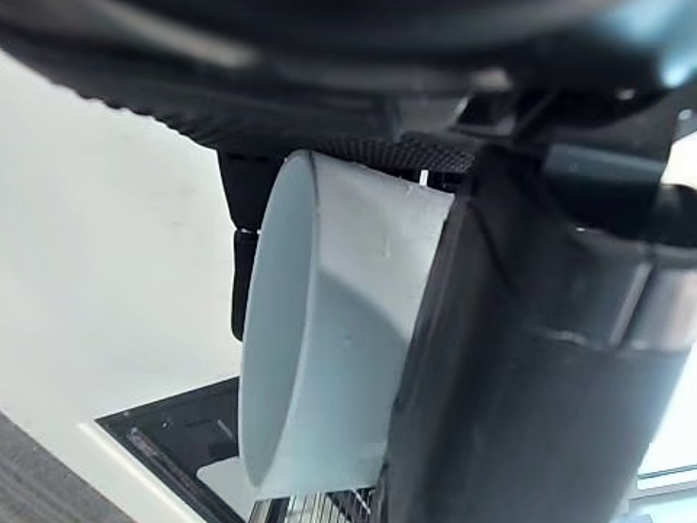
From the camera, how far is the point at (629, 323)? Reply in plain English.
Along the camera's viewing axis, the point at (629, 323) is 1.8 in out.
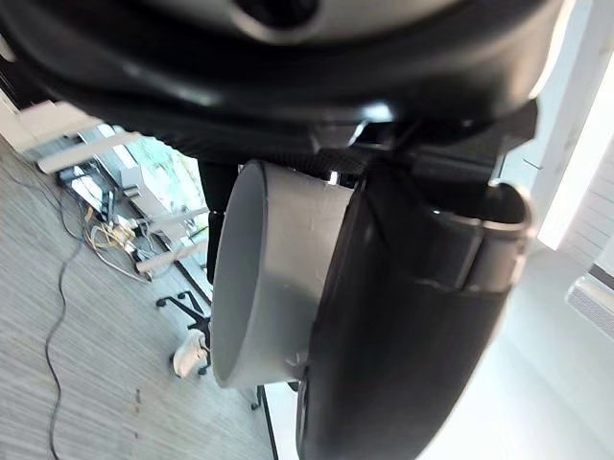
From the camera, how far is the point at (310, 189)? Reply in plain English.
Along the camera's viewing axis, the point at (310, 189) is 3.6 in out.
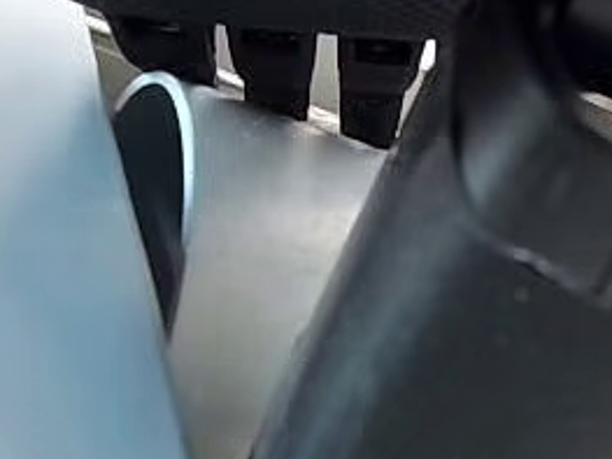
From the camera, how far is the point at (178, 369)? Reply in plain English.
Along the camera's viewing axis, the point at (178, 369) is 4.2 in out.
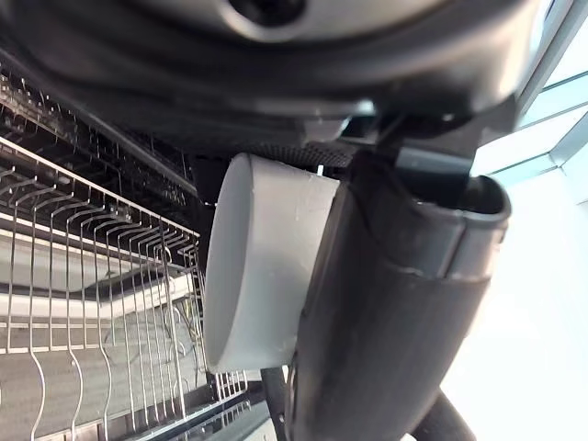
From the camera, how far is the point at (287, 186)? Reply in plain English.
Along the camera's viewing axis, the point at (287, 186) is 3.6 in out.
